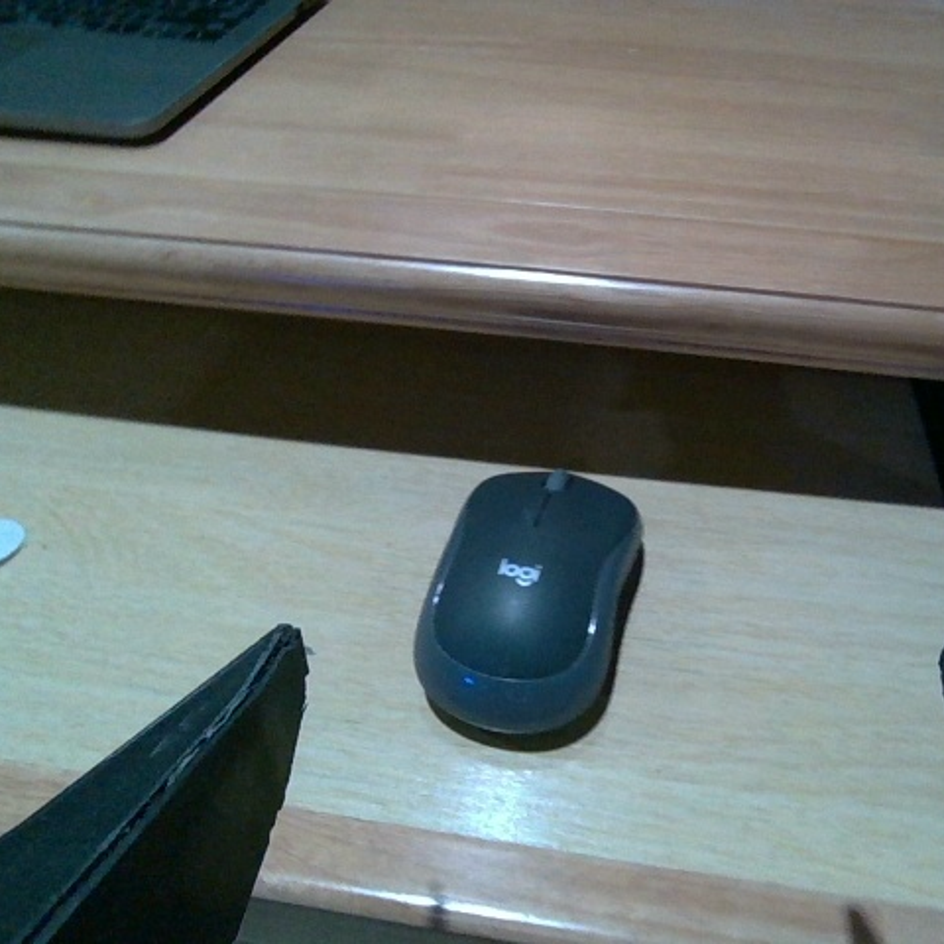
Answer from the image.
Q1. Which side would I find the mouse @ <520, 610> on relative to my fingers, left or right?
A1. left

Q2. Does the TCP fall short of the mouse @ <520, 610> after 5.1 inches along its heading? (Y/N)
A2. N

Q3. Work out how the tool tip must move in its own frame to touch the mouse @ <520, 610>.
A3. 0.7 inches left, 2.5 inches down and 3.4 inches forward

